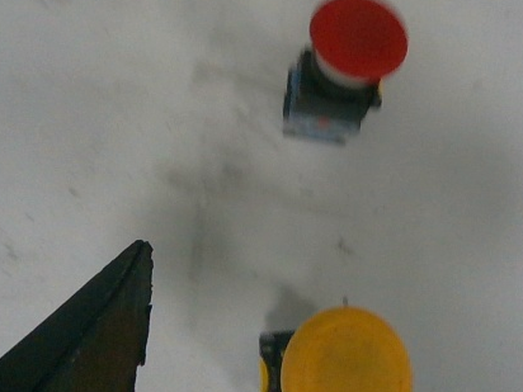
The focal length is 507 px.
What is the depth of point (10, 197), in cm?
20.8
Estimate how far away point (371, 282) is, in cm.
22.5
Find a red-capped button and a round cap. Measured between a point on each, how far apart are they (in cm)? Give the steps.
Red-capped button: at (358, 38), depth ≈ 18.5 cm
Round cap: at (345, 368), depth ≈ 13.9 cm
Offset in the image plane ≈ 10.0 cm
Depth offset = 18.5 - 13.9 = 4.6 cm
Distance = √(offset in the image plane² + depth offset²) = √(10.0² + 4.6²) = 11.0 cm
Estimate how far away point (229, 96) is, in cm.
24.6
